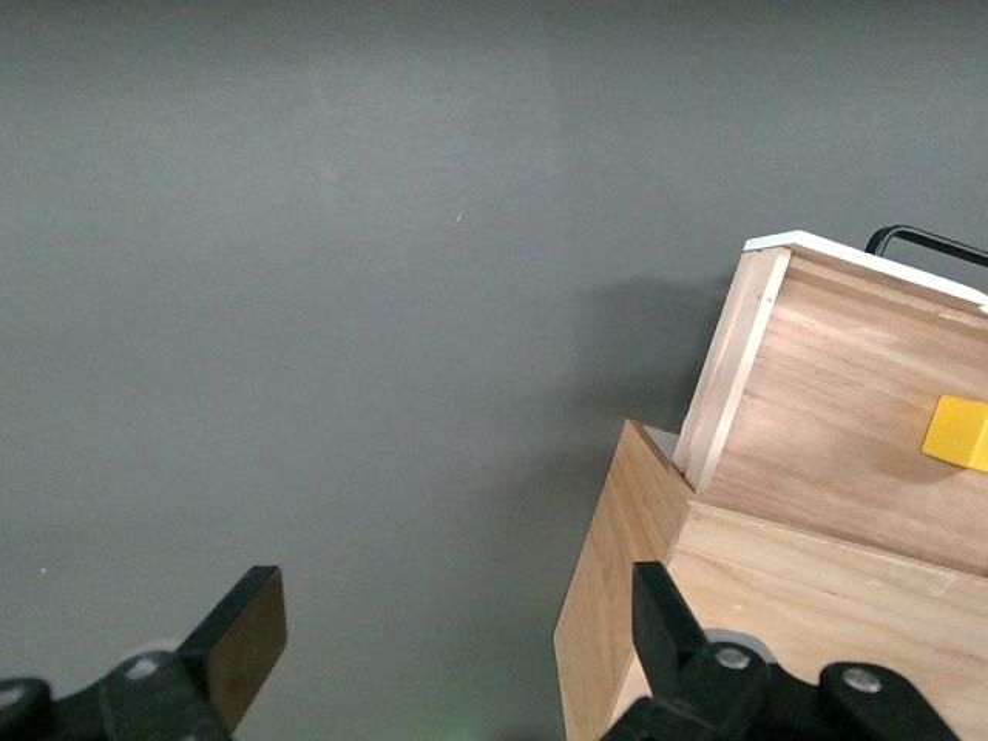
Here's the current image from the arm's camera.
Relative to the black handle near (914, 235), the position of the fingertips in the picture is lower.
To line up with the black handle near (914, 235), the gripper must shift right.
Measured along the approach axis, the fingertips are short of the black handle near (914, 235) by 27.7 cm.
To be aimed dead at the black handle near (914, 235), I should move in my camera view up.
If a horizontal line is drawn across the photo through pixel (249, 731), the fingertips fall above it.
